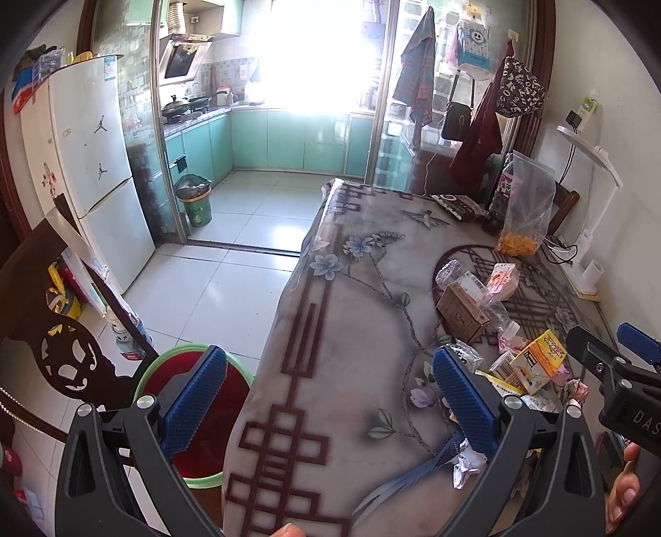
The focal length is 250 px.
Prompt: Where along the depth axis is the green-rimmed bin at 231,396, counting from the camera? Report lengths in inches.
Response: Depth: 18.6 inches.

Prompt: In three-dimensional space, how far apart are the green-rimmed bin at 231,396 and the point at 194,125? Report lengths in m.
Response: Estimated: 2.153 metres.

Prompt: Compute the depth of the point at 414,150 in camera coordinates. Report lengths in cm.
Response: I'd estimate 107.9 centimetres.

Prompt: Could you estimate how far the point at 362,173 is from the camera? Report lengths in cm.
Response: Its depth is about 251.0 centimetres.

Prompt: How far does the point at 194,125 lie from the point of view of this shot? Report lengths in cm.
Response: Close to 163.5 centimetres.

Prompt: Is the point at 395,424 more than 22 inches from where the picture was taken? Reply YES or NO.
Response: NO.

